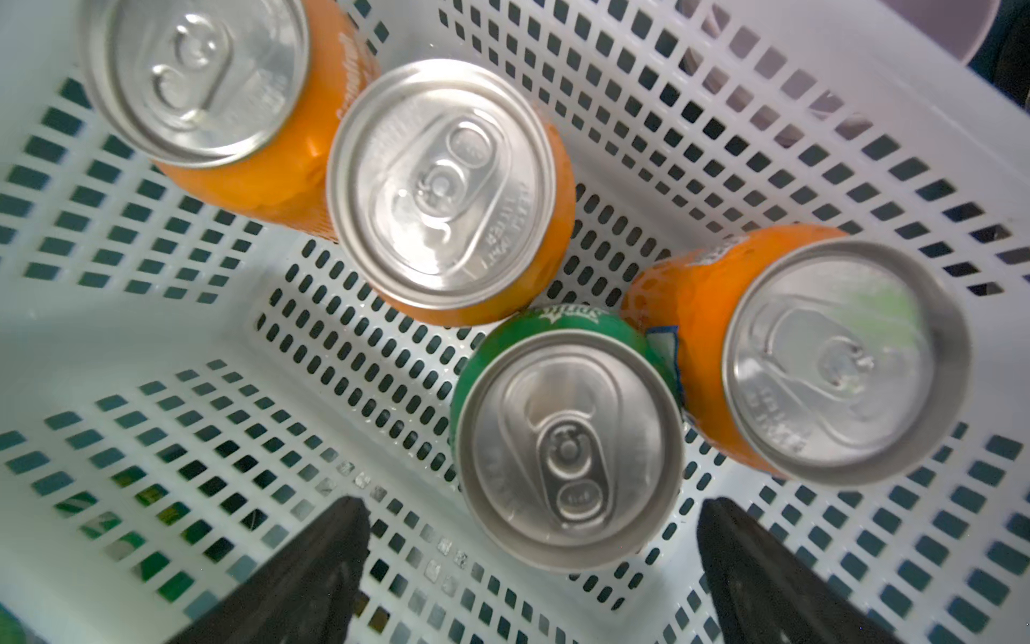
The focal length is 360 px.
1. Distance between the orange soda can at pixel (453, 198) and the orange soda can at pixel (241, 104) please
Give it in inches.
2.3
